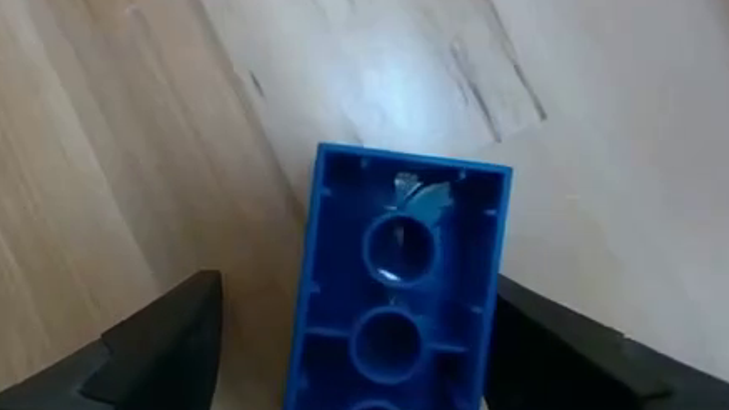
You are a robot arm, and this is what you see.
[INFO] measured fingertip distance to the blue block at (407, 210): 3 cm.
